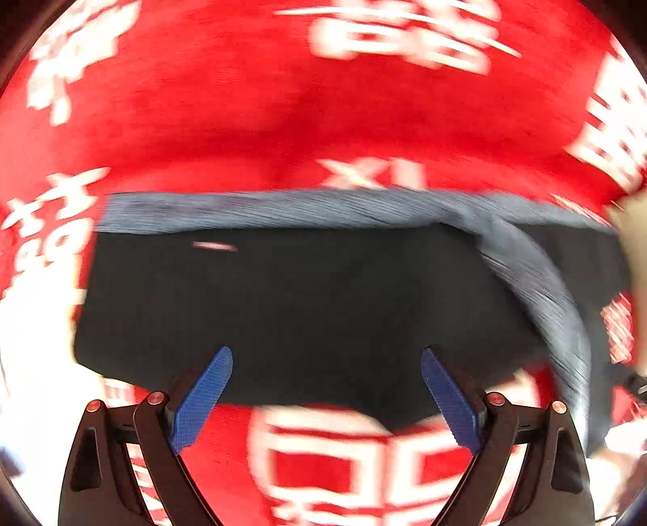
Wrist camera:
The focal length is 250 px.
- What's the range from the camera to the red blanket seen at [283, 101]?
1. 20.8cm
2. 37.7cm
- 1.
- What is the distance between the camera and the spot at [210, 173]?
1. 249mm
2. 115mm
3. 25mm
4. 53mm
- 1.
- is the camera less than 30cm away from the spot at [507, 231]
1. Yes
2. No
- 1.
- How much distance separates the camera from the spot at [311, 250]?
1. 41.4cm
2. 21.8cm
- 2.
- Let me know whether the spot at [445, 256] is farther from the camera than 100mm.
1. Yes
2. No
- 1.
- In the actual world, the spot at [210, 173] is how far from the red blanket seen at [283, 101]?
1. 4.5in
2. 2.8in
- 1.
